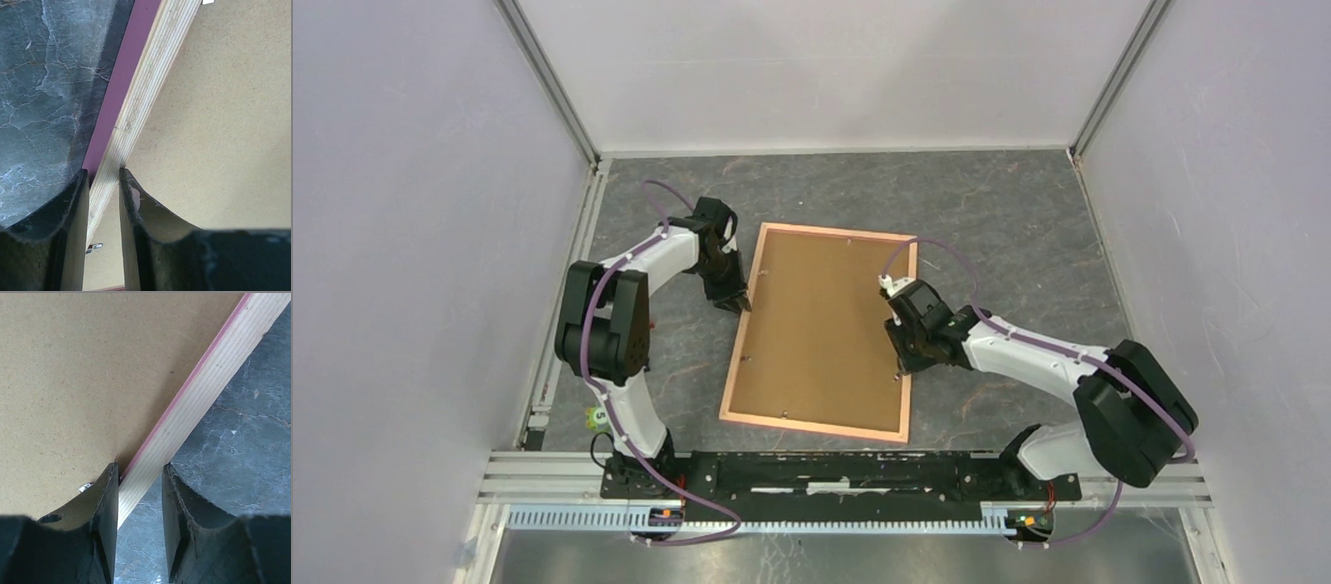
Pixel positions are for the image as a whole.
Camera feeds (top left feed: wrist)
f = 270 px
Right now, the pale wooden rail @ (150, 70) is 62 mm from the gripper tips.
